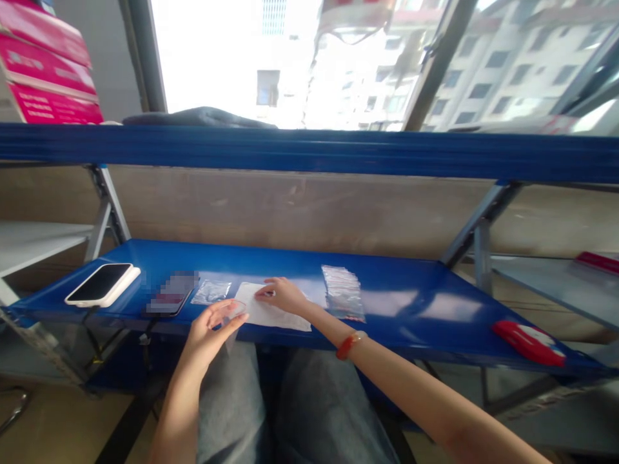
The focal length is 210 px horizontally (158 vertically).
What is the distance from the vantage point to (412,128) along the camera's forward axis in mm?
786

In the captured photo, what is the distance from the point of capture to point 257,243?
48.06 inches

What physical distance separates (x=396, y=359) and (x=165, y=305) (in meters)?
0.414

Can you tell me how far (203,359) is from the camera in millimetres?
242

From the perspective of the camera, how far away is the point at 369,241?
4.081 feet

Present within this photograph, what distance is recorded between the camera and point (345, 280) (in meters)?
0.566

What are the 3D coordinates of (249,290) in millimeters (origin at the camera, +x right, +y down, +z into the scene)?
(-145, 189, 476)

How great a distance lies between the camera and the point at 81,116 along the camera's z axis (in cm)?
21.0

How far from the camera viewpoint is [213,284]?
47.2 cm

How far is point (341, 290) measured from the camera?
52.4 centimetres

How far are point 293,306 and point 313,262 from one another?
31.9cm

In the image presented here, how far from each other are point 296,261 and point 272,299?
296 millimetres

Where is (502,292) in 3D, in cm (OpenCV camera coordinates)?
(120.1, 52.8, 173.4)

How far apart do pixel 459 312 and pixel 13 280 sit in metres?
2.265

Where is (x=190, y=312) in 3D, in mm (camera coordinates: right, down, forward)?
(-242, 223, 377)

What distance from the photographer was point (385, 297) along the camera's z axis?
0.786m

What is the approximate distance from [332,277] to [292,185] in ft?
2.100

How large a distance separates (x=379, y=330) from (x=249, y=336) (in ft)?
1.782
